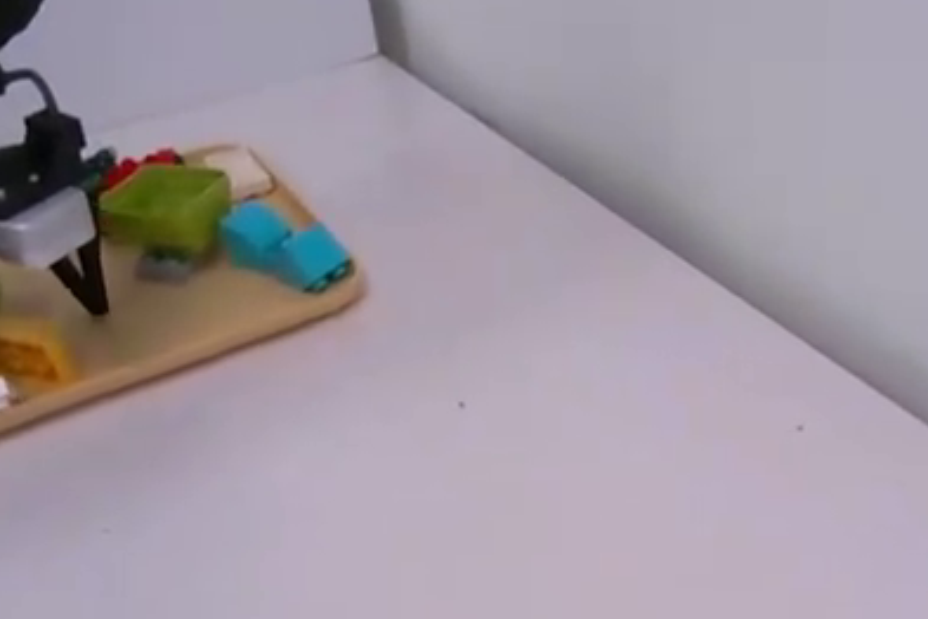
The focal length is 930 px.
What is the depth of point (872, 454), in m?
0.45
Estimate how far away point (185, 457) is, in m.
0.46
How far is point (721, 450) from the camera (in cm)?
45.5
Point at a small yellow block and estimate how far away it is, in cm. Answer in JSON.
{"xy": [15, 346], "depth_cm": 49.4}
